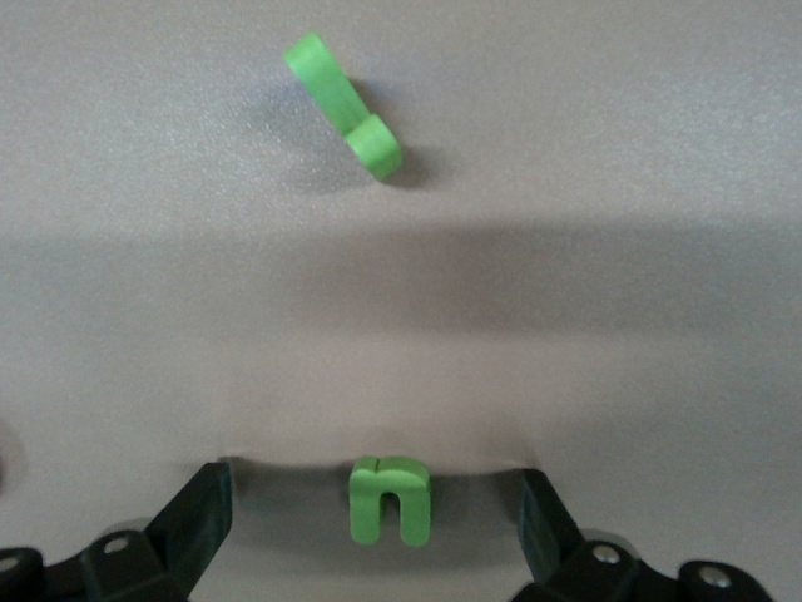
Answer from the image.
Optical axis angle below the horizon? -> 79°.
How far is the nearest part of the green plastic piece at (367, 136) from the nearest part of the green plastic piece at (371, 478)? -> 0.077 m.
